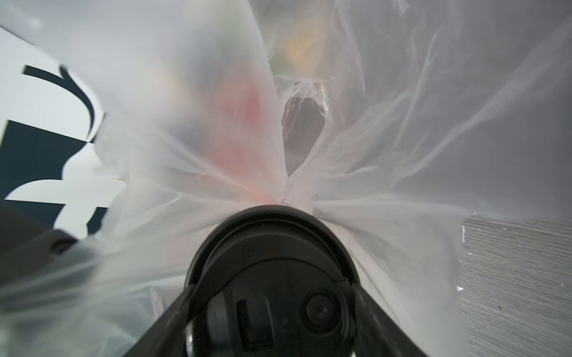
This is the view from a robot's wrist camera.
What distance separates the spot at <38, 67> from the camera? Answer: 45.4 cm
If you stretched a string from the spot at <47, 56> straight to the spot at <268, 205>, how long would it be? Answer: 69.7 cm
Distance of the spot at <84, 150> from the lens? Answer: 54.1 cm
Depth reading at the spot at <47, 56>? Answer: 46.1 cm
